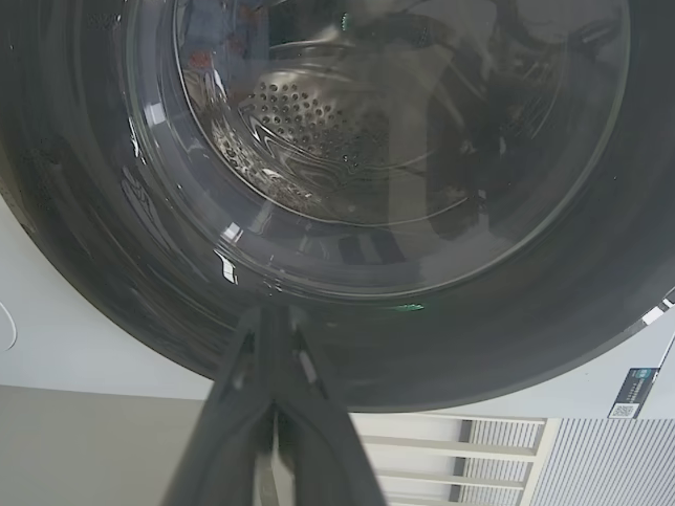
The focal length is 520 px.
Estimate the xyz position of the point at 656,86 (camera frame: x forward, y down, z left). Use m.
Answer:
(0.286, -0.090, -0.171)

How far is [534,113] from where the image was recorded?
320 mm

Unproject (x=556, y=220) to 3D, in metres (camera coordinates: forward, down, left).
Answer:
(0.335, -0.021, -0.136)

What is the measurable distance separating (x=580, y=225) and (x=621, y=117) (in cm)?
6.7

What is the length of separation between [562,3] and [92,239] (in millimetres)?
313

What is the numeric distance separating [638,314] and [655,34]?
16.5 cm

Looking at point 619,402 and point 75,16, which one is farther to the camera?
point 619,402

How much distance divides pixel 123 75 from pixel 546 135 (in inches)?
10.05

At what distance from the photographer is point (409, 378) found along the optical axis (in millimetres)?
391

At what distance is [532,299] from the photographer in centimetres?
35.7

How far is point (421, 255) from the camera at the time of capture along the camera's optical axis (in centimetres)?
37.0

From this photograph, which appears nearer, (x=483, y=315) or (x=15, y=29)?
(x=15, y=29)

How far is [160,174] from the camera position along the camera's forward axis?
0.327m

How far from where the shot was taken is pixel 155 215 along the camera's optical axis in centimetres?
33.5

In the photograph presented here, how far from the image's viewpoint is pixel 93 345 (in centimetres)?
46.1

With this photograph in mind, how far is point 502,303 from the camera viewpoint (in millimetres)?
363

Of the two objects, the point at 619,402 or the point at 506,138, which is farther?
the point at 619,402

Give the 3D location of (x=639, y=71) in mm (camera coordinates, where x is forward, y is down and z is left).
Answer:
(285, -98, -162)

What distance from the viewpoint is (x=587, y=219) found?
0.328m

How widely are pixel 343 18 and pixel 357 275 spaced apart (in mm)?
175

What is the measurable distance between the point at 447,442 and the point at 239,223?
0.349m
